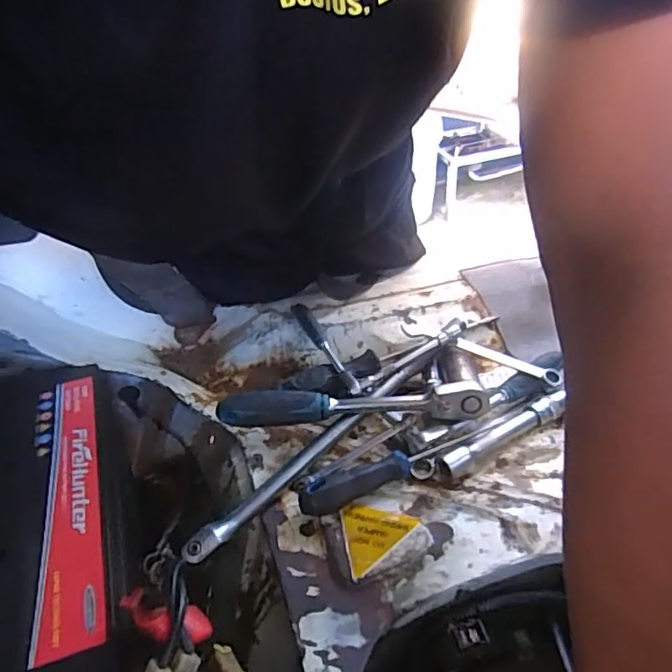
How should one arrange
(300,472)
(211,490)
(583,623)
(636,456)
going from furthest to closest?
(211,490) → (300,472) → (583,623) → (636,456)

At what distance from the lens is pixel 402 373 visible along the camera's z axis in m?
0.57

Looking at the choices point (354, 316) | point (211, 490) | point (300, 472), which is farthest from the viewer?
point (354, 316)

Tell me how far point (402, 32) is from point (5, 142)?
17.7cm

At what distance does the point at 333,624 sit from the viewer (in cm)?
41.3

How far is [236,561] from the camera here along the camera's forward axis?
49.3 cm

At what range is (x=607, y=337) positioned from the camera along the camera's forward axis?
194 millimetres

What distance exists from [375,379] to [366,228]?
161 millimetres

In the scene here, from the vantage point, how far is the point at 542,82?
0.20 m

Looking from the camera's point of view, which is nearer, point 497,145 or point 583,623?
point 583,623

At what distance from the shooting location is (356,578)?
438 mm

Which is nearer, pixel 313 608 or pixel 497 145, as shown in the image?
pixel 313 608

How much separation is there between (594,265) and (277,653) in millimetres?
400

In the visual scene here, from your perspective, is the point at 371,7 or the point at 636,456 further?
the point at 371,7

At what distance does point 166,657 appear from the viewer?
308 millimetres

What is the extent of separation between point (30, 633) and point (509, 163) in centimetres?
237.3

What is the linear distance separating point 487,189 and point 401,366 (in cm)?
214.0

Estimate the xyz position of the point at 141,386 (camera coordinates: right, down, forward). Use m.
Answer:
(-0.224, 0.058, 0.642)

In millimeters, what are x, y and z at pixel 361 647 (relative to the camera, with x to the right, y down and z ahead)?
(16, 213, 401)

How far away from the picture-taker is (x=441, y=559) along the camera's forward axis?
1.435 ft

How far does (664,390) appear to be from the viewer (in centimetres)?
17.7

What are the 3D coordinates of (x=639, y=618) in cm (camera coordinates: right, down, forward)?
(9.7, 9.1, 19.6)

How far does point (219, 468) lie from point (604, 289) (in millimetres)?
450
